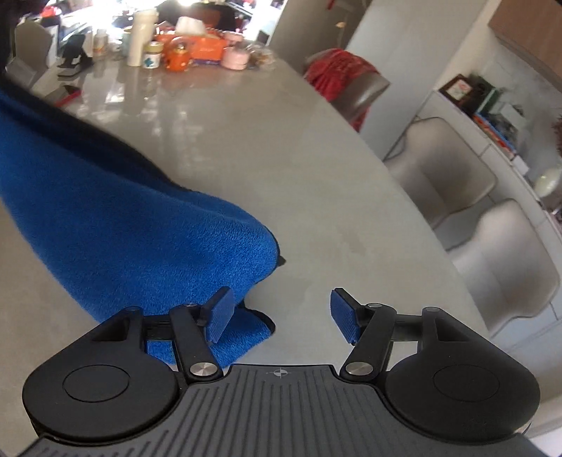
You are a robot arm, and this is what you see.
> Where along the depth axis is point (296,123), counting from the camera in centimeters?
approximately 56.6 cm
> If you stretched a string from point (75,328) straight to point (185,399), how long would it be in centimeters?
approximately 22.7 cm
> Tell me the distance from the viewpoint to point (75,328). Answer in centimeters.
approximately 17.8 cm
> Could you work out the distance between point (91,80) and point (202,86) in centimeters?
approximately 28.3 cm
